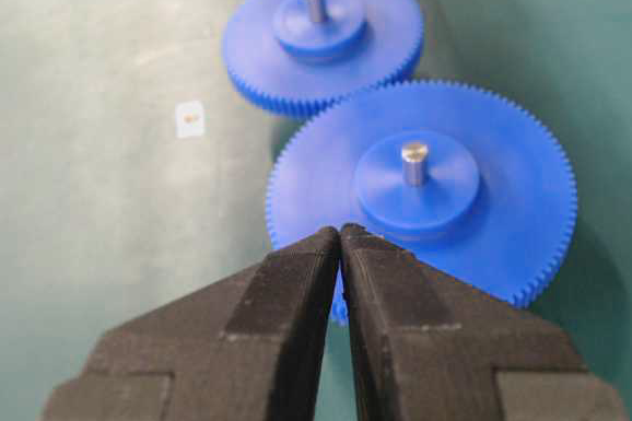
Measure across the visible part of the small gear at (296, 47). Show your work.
Actual span ≈ 12.2 cm
Endpoints: (229, 75), (414, 0)
Apparent span = √((414 − 229)² + (75 − 0)²) = 200 px
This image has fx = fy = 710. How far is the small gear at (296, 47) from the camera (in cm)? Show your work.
Depth = focal length × actual span / apparent span = 710 × 12.2 / 200 = 43.3 cm
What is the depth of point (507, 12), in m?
0.481
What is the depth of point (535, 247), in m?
0.316
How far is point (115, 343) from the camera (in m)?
0.080
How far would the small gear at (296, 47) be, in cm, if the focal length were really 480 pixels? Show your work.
Depth = focal length × actual span / apparent span = 480 × 12.2 / 200 = 29.3 cm
